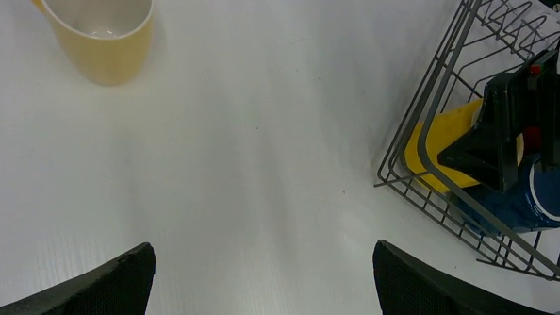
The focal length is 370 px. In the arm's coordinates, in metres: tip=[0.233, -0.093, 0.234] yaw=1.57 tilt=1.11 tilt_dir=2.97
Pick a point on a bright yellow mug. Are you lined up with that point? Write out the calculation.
Bright yellow mug: at (99, 15)
Spot straight below the gripper: (191, 267)
Error right in the picture ≈ -0.097 m
Error up in the picture ≈ 0.230 m
Picture right, in the arm's axes = (cos(yaw), sin(yaw)) = (cos(1.57), sin(1.57)) = (0.001, 1.000)
Picture up, in the arm's axes = (-sin(yaw), cos(yaw)) = (-1.000, 0.001)
Move = error right × picture right + error up × picture up = -0.097 × (0.001, 1.000) + 0.230 × (-1.000, 0.001) = (-0.230, -0.097) m
Goal = tip + move = (0.233, -0.093) + (-0.230, -0.097) = (0.003, -0.190) m
Length of the move = √((-0.230)² + (-0.097)²) = 0.250 m
Lined up (within 0.02 m)? 0.250 ≥ 0.02, so no
